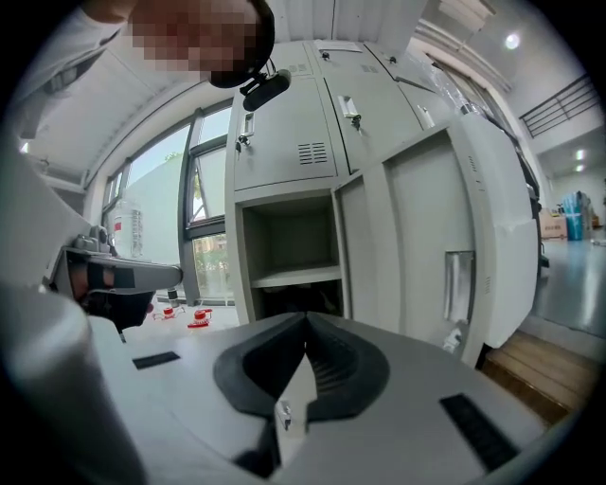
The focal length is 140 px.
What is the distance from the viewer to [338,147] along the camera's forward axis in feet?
1.039

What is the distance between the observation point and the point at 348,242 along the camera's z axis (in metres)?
0.312

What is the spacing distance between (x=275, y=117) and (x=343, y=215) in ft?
1.123

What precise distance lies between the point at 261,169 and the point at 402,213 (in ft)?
1.055

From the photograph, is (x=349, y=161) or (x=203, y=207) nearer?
(x=349, y=161)

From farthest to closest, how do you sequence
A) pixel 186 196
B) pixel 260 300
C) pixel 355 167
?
pixel 186 196 → pixel 260 300 → pixel 355 167

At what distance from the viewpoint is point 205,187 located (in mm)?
1162

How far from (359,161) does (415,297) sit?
0.301 meters

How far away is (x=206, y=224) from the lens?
42.00 inches

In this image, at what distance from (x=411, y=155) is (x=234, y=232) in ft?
1.229

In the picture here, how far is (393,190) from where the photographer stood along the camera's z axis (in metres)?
0.188

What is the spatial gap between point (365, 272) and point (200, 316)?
82.6 centimetres

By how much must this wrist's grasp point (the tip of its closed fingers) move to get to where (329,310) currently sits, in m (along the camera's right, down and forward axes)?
(0.103, 0.217, 0.432)

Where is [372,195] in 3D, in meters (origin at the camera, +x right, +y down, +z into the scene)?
(0.111, -0.078, 0.216)

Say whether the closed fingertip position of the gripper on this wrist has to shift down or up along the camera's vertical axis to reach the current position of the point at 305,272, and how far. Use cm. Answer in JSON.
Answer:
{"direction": "down", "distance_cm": 3.4}

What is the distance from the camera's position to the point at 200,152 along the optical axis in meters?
1.097

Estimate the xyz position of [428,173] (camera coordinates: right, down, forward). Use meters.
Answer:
(0.157, -0.088, 0.138)

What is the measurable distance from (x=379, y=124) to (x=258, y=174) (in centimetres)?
35.8

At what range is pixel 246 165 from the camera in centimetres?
32.9

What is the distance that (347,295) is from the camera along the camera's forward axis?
0.307m

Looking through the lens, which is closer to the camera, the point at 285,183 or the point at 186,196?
the point at 285,183

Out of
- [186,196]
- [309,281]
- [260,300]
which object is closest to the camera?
[309,281]

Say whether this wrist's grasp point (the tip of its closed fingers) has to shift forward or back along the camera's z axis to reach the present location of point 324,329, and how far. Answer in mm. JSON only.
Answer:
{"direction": "back", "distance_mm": 31}

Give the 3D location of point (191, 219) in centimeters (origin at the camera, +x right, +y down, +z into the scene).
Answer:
(-106.0, -22.1, 112.5)

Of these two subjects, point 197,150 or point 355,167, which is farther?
point 197,150

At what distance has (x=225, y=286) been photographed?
1.151 meters

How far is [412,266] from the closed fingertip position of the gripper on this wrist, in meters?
0.178
